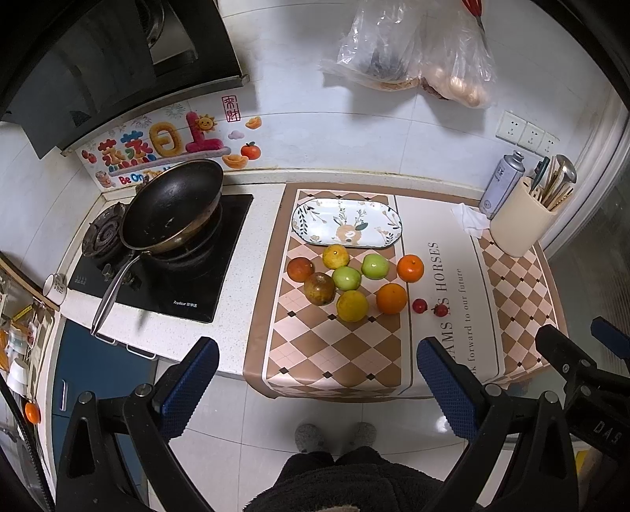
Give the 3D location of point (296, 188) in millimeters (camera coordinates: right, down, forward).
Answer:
(-60, -238, 701)

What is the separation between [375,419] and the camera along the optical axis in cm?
99.0

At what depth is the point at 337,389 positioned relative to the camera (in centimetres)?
42.5

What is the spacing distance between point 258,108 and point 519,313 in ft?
2.858

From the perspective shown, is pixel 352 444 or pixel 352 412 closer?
pixel 352 444

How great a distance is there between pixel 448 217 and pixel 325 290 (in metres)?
0.450

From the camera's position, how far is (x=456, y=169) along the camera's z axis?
0.608 m

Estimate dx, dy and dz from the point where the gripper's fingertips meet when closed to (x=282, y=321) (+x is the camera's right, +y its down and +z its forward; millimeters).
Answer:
(-71, 76, 355)

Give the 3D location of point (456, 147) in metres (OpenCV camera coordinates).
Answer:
(0.399, -0.344, 0.543)

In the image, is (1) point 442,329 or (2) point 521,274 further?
(2) point 521,274

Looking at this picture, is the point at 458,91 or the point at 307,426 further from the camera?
the point at 307,426

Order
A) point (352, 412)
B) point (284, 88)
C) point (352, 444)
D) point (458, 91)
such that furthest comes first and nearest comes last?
point (352, 412), point (352, 444), point (284, 88), point (458, 91)

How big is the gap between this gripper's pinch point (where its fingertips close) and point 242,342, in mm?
385

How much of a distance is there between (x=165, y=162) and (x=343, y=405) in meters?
1.279

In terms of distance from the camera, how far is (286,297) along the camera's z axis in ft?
1.687

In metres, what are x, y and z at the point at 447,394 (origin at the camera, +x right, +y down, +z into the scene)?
(0.051, 0.050, 0.075)

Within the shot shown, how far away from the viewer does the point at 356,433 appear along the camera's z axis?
92.8cm

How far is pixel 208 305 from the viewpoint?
0.501 m

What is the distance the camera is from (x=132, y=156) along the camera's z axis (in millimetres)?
615

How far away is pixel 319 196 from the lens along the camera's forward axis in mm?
681

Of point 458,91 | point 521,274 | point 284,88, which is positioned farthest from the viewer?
point 521,274

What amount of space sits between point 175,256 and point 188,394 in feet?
1.719

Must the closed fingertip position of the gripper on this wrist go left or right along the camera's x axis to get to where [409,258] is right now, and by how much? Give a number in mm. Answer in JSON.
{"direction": "right", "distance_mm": 206}

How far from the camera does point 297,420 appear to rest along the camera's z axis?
1001 mm

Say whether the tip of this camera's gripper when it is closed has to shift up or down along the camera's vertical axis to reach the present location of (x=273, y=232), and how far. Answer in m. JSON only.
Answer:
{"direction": "up", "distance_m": 0.125}

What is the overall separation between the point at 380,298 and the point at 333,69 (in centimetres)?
50.3

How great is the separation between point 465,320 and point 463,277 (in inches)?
4.57
